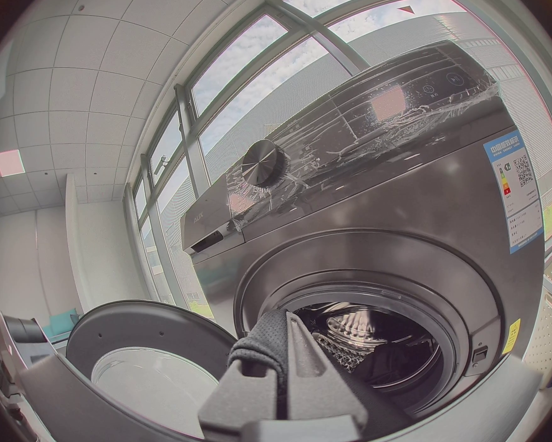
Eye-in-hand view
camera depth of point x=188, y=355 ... 0.22 meters
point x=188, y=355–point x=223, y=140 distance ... 1.54 meters
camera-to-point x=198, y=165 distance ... 1.45 meters
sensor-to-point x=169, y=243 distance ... 2.10 meters
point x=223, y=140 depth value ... 1.37 meters
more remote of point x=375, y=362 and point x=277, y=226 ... point x=375, y=362
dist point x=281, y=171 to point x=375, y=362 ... 0.45 meters
